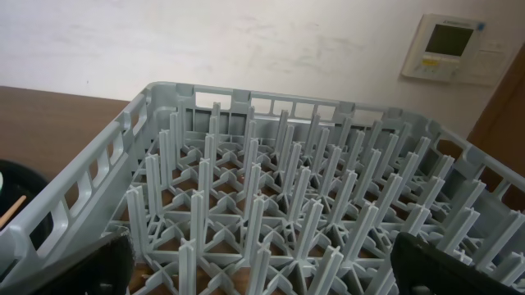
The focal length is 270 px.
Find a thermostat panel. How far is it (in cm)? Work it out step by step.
Pixel: (450, 47)
Opposite edges: (438, 80), (448, 16)
Span in the image = √((448 − 438)² + (80 − 16)²) = 65 px
Actual span ≈ 13.2 cm
Depth = focal length × actual span / span in the image = 270 × 13.2 / 65 = 54.8 cm
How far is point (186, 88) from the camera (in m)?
0.449
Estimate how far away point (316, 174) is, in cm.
41.6
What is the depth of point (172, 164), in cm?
38.4
